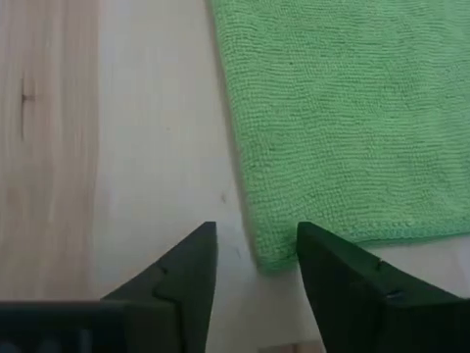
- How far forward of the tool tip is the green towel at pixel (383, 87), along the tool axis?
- 48 millimetres from the fingertips.
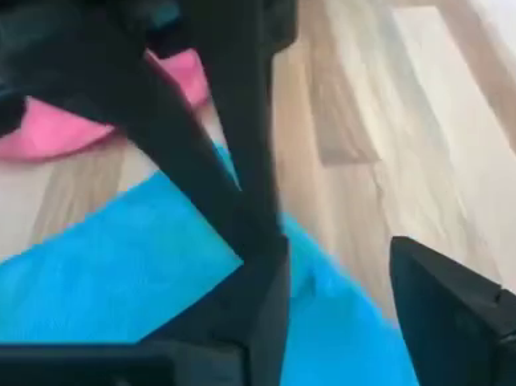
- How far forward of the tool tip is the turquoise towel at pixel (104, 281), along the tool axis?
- 103 millimetres from the fingertips.
